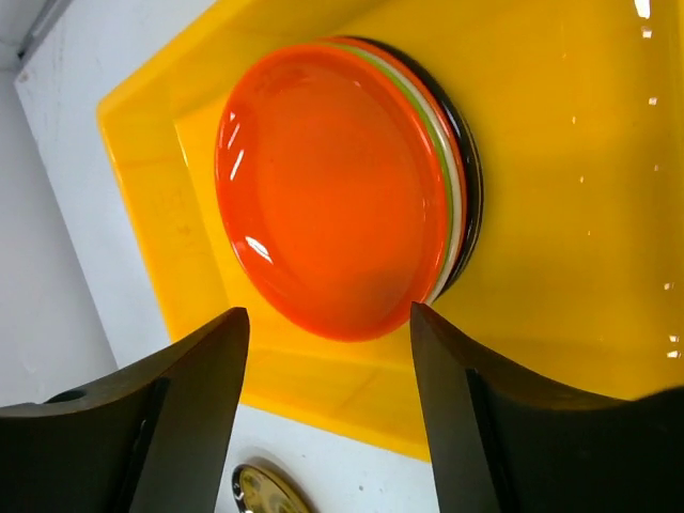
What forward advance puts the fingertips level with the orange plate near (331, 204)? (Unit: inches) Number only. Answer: 3.6
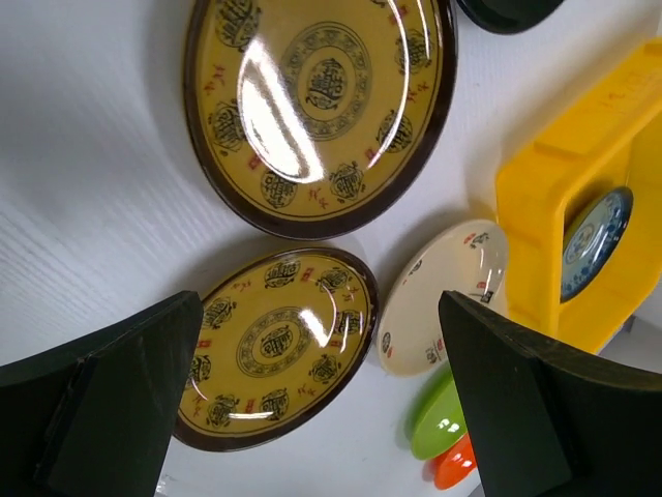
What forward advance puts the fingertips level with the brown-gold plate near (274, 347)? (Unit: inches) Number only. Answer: 1.4
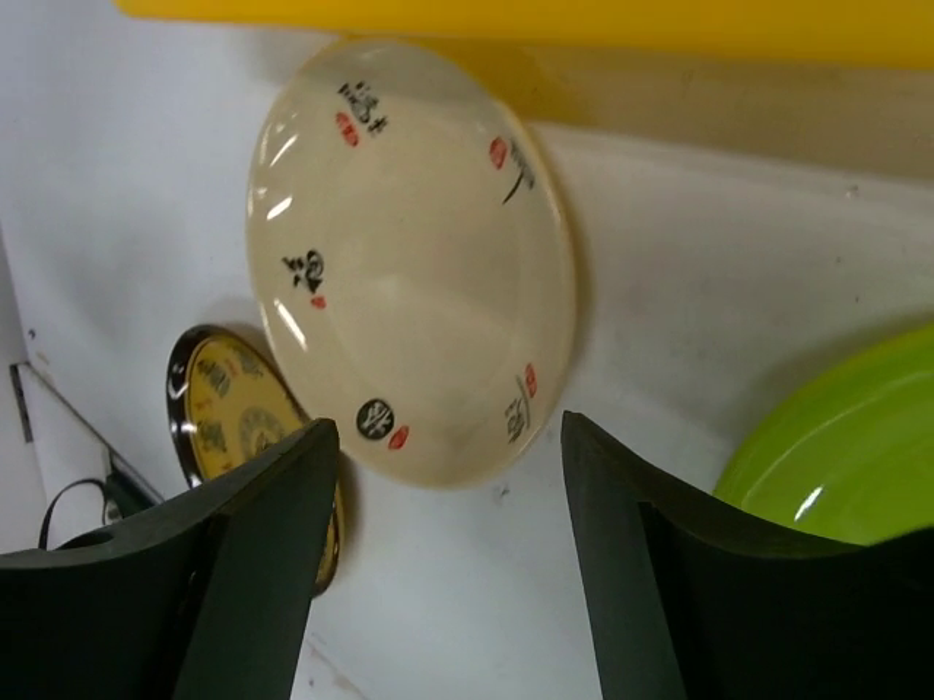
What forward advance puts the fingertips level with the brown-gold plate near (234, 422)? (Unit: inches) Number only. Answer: 3.7
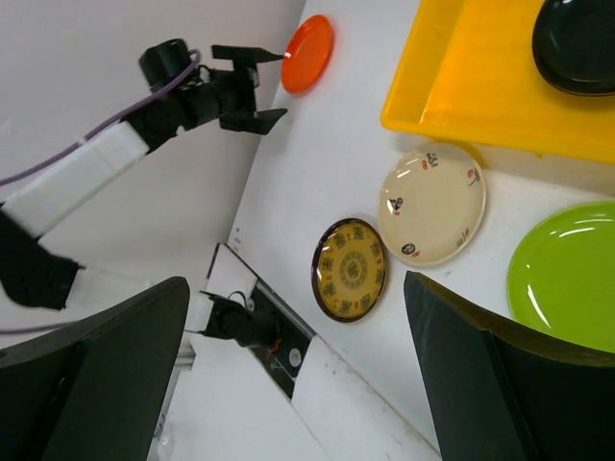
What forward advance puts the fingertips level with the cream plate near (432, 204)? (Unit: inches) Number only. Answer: 9.7
